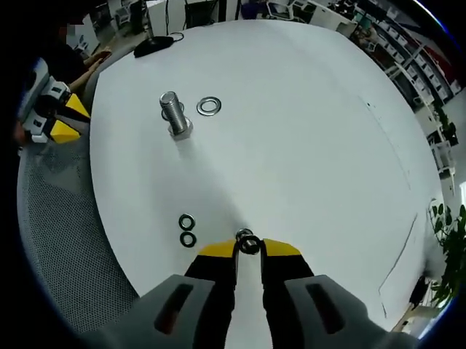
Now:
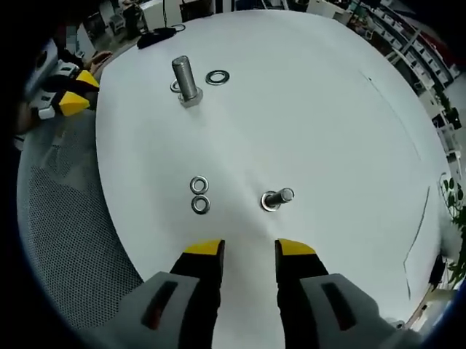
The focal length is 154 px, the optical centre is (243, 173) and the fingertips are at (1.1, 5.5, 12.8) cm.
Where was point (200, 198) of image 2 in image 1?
[188, 234]
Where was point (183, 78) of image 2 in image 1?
[172, 114]
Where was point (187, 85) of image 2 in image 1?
[177, 120]
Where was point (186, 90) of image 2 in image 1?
[175, 124]
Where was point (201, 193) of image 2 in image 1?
[189, 229]
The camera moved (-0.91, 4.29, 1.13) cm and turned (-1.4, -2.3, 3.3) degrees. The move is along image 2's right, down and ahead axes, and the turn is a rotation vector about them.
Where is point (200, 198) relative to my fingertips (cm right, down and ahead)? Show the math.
In image 1: (188, 234)
Lens distortion: too large to triangulate
Estimated depth ≈ 15.2 cm
Right of the camera = (x - centre x) · depth / focal length = (200 - 243) · 15.2 / 154 = -4.2 cm
Down from the camera = (y - centre y) · depth / focal length = (198 - 173) · 15.2 / 154 = 2.5 cm
From the fingertips = (right, down, depth) - fingertips = (-4.2, 2.5, 15.2) - (1.1, 5.5, 12.8) = (-5.3, -3.0, 2.4) cm
Would closing now pinch that exact spot? no
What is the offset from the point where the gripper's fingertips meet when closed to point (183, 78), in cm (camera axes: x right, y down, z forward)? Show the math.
In image 1: (172, 114)
Lens distortion: too large to triangulate
Estimated depth ≈ 14.0 cm
Right of the camera ≈ -6.7 cm
Down from the camera ≈ -10.8 cm
From the fingertips = (right, down, depth) - fingertips = (-6.7, -10.8, 14.0) - (1.1, 5.5, 12.8) = (-7.8, -16.3, 1.2) cm
Would closing now pinch that exact spot? no
